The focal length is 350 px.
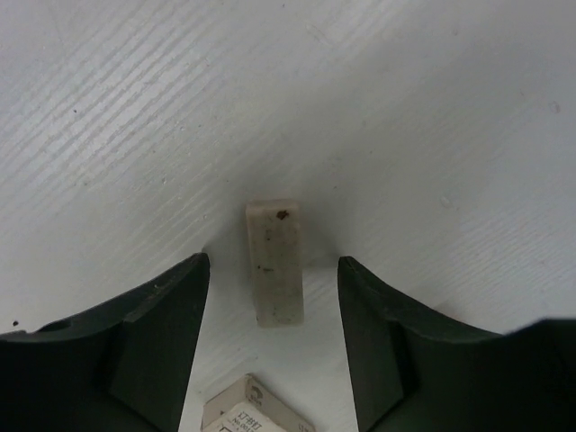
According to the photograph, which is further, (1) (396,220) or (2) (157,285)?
(1) (396,220)

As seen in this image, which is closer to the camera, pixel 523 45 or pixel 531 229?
pixel 523 45

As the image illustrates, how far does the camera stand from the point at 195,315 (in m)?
0.13

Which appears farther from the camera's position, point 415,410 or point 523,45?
point 523,45

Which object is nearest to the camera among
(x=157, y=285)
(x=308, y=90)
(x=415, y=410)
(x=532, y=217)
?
(x=415, y=410)

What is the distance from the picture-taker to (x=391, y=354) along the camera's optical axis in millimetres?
74

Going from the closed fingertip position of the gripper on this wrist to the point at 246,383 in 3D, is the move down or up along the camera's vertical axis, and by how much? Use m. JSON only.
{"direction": "down", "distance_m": 0.060}

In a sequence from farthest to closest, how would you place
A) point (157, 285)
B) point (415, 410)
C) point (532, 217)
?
point (532, 217)
point (157, 285)
point (415, 410)

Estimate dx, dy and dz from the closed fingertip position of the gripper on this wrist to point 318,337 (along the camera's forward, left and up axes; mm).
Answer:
(15, -21, -38)

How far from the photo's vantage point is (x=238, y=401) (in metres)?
0.16

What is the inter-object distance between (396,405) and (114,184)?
0.12m

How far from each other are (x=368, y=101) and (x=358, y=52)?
0.02 metres

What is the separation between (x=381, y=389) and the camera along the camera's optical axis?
0.08 metres

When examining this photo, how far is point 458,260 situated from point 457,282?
1.1 centimetres

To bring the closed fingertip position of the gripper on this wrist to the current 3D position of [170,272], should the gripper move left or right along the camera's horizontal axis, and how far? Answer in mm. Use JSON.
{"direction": "left", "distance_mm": 33}

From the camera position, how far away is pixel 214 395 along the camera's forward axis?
0.17 meters

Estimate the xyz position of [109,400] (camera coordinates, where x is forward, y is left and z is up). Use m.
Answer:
(0.068, 0.034, -0.035)

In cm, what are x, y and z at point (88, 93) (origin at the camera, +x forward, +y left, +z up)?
(12.3, 6.9, 4.5)

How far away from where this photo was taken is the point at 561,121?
135mm

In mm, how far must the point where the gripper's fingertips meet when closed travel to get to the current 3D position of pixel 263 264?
11

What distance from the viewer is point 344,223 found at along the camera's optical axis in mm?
145

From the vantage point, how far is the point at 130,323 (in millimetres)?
77

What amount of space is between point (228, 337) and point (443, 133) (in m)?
0.13

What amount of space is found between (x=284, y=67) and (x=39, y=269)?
129mm

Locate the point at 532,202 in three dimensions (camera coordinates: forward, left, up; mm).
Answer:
(146, -104, 8)

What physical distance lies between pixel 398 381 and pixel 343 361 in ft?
0.35

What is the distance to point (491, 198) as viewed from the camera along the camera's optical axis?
0.14 meters
